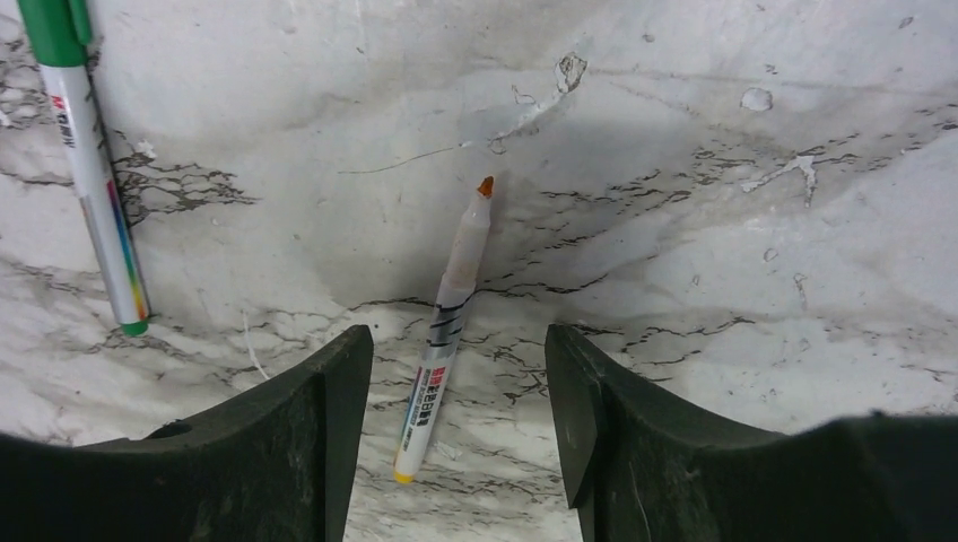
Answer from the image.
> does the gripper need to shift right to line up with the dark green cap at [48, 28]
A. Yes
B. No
B
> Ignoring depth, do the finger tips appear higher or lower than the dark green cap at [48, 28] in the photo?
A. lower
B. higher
A
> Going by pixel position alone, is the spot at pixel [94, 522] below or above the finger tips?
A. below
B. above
A
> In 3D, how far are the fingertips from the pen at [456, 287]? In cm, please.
1.6 centimeters.
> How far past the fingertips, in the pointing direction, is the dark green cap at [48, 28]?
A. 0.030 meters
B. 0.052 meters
B
